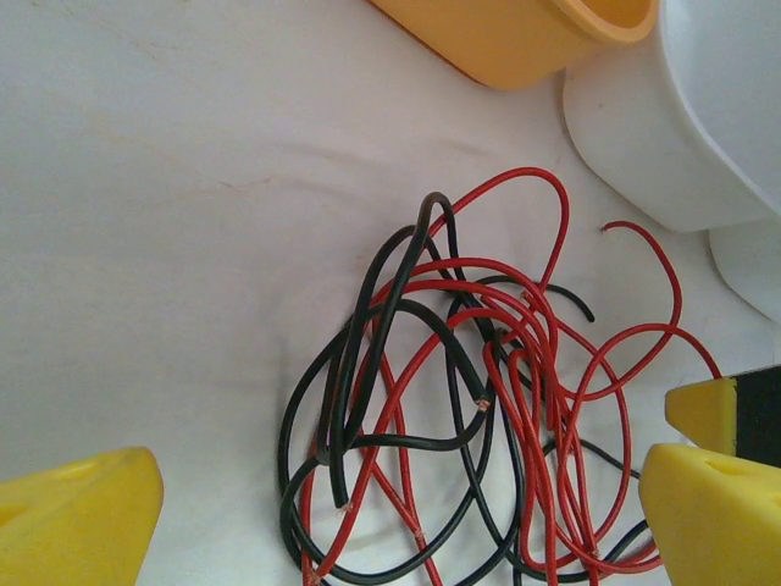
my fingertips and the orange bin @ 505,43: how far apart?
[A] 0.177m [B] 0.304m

A

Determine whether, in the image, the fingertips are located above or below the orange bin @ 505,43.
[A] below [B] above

A

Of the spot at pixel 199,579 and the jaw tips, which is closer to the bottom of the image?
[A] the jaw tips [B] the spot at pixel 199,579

B

